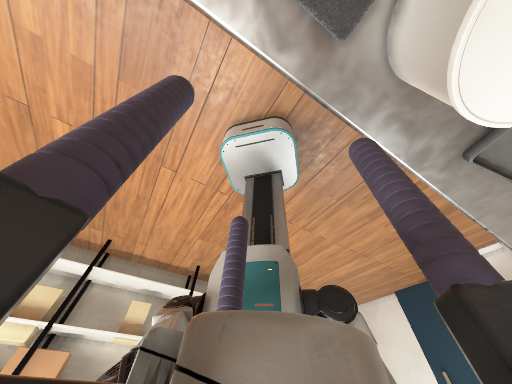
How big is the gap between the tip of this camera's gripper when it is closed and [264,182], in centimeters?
111.5

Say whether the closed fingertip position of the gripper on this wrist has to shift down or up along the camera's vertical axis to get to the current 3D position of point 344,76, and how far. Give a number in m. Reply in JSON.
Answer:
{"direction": "up", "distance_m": 0.192}

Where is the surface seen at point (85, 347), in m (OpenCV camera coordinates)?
(-1.858, 1.694, 2.059)

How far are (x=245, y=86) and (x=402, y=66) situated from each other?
41.47 inches

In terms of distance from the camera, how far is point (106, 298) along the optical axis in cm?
239.4

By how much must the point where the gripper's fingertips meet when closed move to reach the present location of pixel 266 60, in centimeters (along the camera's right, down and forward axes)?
(1.5, -21.5, 20.1)

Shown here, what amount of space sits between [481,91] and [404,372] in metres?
4.21

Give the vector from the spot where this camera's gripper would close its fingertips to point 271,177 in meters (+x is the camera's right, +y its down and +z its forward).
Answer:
(0.100, -0.076, 1.134)

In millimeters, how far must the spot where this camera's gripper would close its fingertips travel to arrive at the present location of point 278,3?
308

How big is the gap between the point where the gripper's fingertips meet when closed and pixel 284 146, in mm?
1085

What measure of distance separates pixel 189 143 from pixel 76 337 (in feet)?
8.22

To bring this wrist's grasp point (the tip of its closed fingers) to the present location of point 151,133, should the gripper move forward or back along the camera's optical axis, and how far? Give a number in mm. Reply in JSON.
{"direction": "back", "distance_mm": 76}

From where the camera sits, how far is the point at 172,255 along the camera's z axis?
2.64 m

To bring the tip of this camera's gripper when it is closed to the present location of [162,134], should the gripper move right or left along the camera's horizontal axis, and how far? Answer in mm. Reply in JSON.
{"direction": "left", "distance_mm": 39}

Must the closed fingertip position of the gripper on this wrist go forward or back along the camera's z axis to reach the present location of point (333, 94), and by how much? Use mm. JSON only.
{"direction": "forward", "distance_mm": 232}

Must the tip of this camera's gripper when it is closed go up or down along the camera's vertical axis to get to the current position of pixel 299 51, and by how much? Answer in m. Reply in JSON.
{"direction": "up", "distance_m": 0.222}

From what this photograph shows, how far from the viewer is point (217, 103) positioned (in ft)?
4.15

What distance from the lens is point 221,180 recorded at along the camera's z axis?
1.71 metres

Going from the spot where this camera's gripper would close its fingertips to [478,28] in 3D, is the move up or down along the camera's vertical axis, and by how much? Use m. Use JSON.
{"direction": "up", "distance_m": 0.131}

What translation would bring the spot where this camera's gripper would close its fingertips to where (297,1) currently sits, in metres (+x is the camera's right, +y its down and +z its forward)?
(0.057, -0.259, 0.139)
